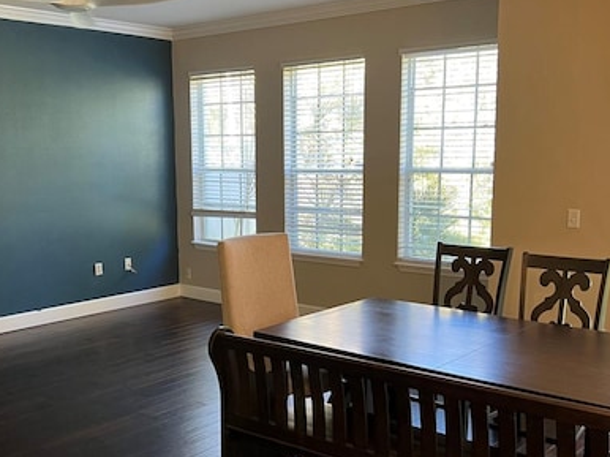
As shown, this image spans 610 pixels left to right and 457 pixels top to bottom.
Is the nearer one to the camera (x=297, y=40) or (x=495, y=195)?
(x=495, y=195)

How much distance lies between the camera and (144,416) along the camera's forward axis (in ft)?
12.9

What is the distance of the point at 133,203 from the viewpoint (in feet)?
22.4

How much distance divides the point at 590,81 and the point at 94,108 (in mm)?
4168

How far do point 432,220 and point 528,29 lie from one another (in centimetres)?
171

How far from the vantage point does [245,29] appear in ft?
21.3

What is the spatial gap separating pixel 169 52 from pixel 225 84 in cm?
76

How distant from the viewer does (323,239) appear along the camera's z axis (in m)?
6.24

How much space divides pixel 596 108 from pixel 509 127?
0.50 metres

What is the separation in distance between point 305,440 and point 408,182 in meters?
3.45

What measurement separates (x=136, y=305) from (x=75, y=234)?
0.96 m

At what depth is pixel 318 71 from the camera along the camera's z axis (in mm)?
6083

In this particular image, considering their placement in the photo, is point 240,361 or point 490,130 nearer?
point 240,361

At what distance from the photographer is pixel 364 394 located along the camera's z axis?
228 centimetres

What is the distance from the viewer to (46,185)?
6078 mm

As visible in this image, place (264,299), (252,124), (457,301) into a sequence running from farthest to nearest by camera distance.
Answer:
(252,124)
(457,301)
(264,299)

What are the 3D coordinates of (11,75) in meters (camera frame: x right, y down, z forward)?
(-2.38, -1.24, 5.78)

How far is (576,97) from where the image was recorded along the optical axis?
4.15 meters

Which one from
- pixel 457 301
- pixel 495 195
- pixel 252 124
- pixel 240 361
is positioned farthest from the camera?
pixel 252 124

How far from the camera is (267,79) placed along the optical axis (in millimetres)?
6401

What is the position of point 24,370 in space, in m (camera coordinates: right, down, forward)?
(-1.91, 0.97, 4.77)

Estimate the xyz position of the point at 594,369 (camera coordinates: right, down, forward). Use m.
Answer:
(0.99, 0.48, 2.49)
